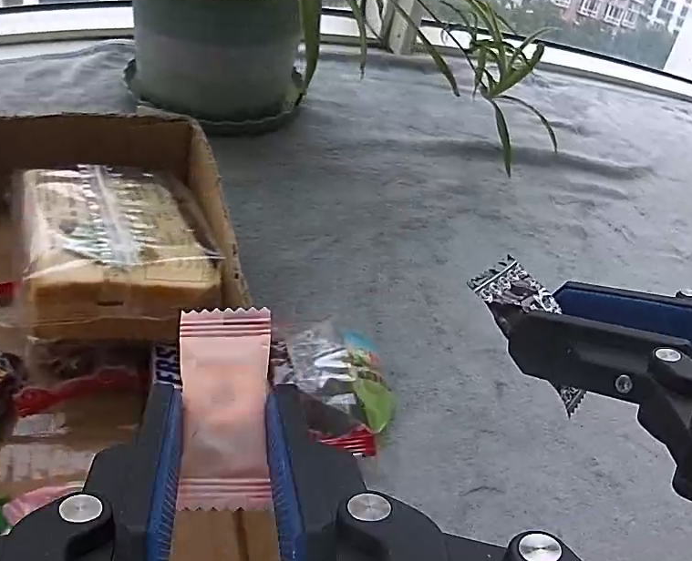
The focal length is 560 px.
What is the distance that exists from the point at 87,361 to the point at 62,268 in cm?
4.9

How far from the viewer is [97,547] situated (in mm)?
68

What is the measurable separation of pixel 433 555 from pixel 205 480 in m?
0.060

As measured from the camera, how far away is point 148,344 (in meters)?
0.231

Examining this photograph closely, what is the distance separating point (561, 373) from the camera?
125mm

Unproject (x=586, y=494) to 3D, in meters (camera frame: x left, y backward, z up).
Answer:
(-0.133, -0.266, -0.112)

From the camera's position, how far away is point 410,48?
0.580 meters

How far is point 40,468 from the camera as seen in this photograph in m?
0.196

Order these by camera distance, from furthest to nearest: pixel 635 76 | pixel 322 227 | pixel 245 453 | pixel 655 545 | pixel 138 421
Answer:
pixel 635 76, pixel 322 227, pixel 655 545, pixel 138 421, pixel 245 453

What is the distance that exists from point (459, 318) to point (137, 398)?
0.618 feet

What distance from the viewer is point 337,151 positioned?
419 mm

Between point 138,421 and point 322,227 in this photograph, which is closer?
point 138,421

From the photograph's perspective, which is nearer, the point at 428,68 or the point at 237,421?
the point at 237,421

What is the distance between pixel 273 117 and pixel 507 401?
0.848ft

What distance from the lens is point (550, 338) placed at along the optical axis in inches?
5.11

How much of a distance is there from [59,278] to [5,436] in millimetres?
80

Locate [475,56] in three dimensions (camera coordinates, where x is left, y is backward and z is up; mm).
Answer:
(-171, -650, 273)

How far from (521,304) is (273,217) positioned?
22.5 cm

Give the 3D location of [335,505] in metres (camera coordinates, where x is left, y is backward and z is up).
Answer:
(0.000, -0.083, -0.035)

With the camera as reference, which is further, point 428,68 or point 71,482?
point 428,68

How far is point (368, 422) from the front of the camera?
24.4 centimetres

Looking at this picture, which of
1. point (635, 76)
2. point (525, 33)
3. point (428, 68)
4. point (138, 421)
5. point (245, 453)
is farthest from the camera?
point (635, 76)

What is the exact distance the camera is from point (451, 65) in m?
0.603
